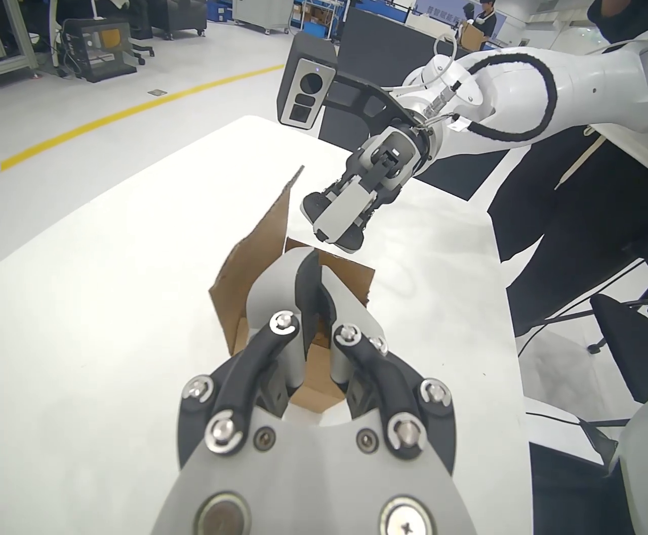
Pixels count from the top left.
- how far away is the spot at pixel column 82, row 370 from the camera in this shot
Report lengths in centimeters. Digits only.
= 20
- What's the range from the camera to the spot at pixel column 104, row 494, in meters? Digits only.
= 0.15
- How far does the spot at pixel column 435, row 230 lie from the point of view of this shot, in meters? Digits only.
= 0.43
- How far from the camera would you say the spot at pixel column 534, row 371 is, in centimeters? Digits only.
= 112
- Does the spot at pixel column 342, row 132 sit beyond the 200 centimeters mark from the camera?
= No
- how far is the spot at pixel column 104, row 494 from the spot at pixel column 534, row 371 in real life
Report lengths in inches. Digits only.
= 63
